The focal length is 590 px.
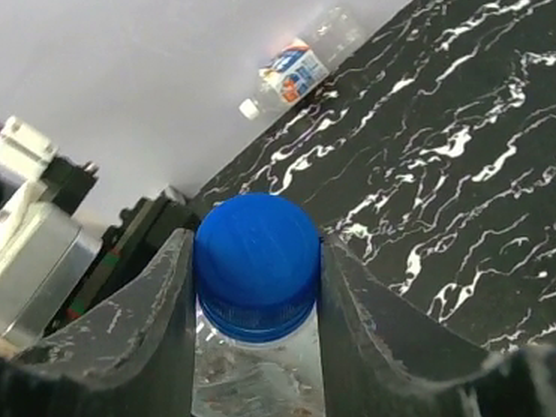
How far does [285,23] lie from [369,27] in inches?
4.54

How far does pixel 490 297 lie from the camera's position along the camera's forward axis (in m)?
0.535

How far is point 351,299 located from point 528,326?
460mm

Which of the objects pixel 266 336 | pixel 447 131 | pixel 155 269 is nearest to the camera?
pixel 155 269

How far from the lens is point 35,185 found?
0.625 feet

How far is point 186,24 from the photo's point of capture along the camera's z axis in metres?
0.735

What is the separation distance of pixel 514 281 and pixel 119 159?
0.545m

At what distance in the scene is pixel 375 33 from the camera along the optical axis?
0.788m

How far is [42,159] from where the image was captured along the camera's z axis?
190 mm

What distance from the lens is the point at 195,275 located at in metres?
0.111

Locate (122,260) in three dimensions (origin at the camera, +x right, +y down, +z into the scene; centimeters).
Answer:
(-6.2, 2.0, 23.5)

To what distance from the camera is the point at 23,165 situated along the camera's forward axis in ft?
0.618

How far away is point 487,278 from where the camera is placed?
1.786ft

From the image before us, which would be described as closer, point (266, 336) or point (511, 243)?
point (266, 336)

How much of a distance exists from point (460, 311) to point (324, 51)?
398 millimetres

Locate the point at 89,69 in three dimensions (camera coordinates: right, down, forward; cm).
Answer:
(-23.9, -17.5, 72.8)

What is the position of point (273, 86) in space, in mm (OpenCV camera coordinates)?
(-6, -162, 771)

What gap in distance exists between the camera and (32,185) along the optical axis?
7.49 inches

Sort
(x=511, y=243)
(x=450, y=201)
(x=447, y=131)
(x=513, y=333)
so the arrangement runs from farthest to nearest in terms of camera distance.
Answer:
(x=447, y=131)
(x=450, y=201)
(x=511, y=243)
(x=513, y=333)

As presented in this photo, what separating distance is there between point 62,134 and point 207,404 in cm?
67.7

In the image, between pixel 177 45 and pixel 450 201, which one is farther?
pixel 177 45

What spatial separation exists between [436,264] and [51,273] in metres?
0.457

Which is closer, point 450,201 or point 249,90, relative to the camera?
point 450,201
